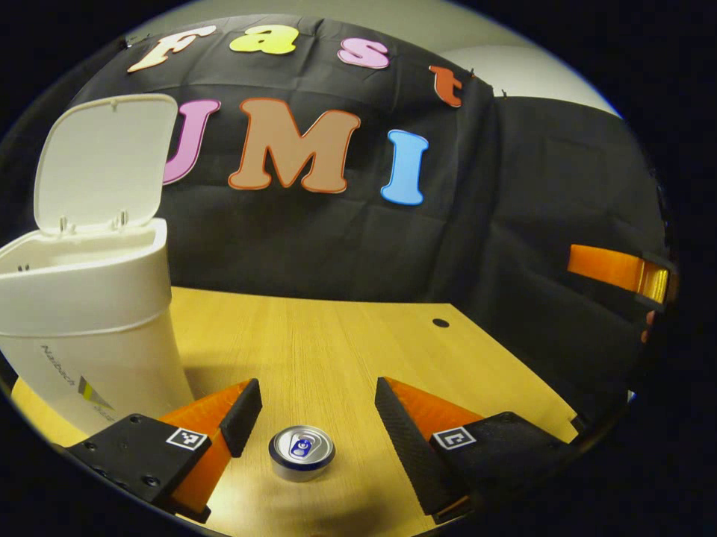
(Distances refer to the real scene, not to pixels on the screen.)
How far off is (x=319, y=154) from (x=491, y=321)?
0.814 metres

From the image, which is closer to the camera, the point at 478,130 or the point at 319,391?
the point at 319,391

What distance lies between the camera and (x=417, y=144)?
0.622 metres

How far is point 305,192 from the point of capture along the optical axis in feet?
1.947

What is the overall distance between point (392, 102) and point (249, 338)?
82.9 centimetres

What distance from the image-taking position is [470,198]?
0.724 metres

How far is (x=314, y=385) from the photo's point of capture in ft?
1.102

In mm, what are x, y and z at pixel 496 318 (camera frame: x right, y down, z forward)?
(498, 196, 721)

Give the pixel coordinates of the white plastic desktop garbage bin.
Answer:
(81, 328)

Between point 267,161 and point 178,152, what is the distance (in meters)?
0.254

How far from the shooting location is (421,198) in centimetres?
70.5

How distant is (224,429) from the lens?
0.070 meters

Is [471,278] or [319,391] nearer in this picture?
[319,391]

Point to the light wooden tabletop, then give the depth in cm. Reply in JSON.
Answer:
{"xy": [320, 343], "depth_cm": 45.8}

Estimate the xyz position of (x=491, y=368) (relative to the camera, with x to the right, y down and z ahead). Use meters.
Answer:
(0.320, 0.256, 0.437)

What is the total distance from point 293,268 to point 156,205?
48.4 cm

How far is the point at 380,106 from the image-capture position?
55.0cm

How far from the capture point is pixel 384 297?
81.3 cm

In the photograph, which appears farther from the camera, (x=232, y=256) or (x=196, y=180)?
(x=232, y=256)
